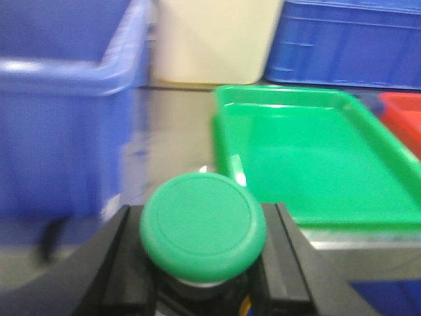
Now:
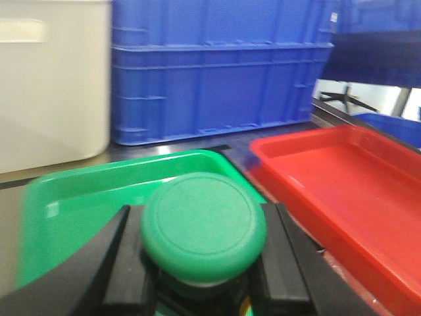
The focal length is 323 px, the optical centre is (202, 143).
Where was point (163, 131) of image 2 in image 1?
[305, 74]
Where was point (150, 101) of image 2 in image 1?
[301, 47]
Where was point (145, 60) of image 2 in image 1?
[306, 12]
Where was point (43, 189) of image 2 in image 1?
[223, 93]
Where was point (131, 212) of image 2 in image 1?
on the gripper
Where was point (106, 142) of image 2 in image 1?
[260, 74]
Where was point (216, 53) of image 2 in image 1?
[366, 13]
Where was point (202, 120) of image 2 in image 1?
[339, 71]
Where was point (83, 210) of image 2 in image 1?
[245, 112]
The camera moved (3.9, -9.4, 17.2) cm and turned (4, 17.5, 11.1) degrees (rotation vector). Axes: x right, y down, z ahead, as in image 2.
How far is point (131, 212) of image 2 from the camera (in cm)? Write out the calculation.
Match in image 1: it moves with the camera, so can't triangulate
Depth ≈ 10.8 cm
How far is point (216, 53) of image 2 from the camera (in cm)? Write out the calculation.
Match in image 1: (366, 13)
Lens distortion: small
Corrected for the turn = (366, 13) rotated by (-4, -17.5, -11.1) degrees = (232, 32)
Shift in y = 32 - 53 = -21 px
Pixels from centre = 32 - 143 = -111 px
Depth = (focal length · move down - pixels from centre · move ahead) / shift = (323 · (-9.4) - (-111) · 17.2) / (-21) = (-3036.2 - (-1909.2)) / (-21) = -1127 / (-21) = 53.7 cm
